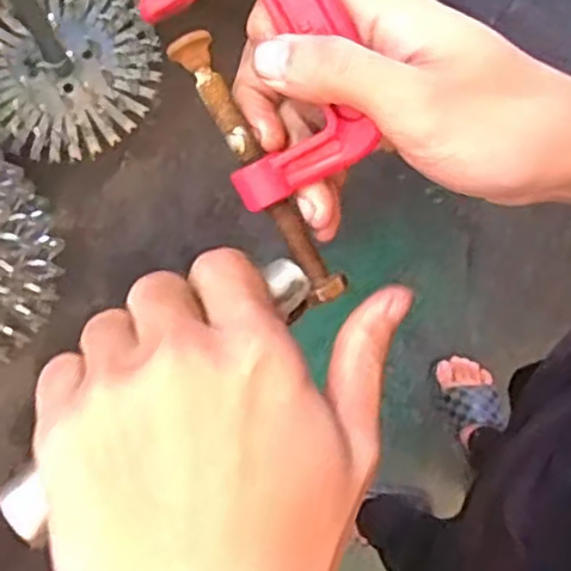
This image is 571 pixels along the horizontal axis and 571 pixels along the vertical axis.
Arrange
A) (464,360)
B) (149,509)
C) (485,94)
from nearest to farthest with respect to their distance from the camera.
(149,509), (485,94), (464,360)

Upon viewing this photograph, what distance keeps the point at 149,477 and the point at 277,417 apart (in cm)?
3.8

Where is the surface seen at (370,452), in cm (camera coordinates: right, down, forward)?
(2.6, 5.0, 24.8)

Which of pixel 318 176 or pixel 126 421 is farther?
pixel 318 176

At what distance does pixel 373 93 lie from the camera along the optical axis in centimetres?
22.8

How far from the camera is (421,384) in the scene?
56.67 inches

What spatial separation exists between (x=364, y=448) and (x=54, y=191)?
130.6 centimetres

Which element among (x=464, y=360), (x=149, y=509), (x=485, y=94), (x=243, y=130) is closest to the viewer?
(x=149, y=509)

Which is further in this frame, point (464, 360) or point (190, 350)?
point (464, 360)

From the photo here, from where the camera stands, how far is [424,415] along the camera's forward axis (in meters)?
1.42

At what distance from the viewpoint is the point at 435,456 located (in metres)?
1.42

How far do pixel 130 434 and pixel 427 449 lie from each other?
4.159 ft

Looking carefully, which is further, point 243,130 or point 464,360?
point 464,360

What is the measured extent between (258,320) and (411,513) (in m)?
1.21

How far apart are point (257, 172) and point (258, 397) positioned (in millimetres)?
77

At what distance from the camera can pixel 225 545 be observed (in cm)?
20.8

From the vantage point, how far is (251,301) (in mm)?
238

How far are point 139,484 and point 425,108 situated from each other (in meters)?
0.13

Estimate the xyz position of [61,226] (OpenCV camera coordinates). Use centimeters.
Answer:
(-42.8, -11.5, 146.2)

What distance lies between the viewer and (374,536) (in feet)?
4.41

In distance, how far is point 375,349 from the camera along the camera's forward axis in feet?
0.86

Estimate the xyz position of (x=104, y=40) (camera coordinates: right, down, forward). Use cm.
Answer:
(-16.8, -22.6, 68.2)

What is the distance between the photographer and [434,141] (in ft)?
0.77
